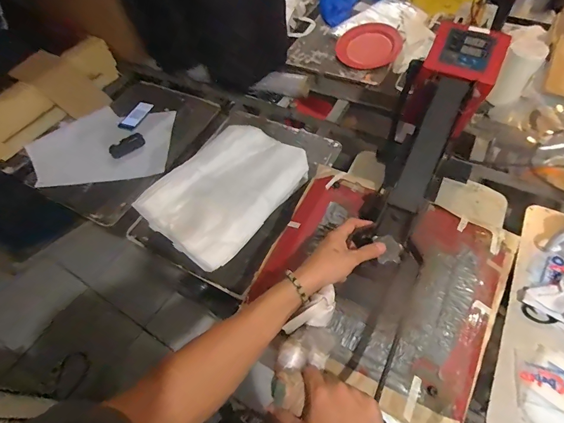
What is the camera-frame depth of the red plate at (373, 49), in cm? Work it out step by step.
Edge pixels: (335, 46), (402, 46)
Actual span across the view ≈ 24.7 cm
Span in pixels = 402 − 335 = 67 px
Focal length ≈ 330 px
Distance from the camera = focal length × actual span ÷ span in pixels = 330 × 24.7 ÷ 67 = 121.7 cm
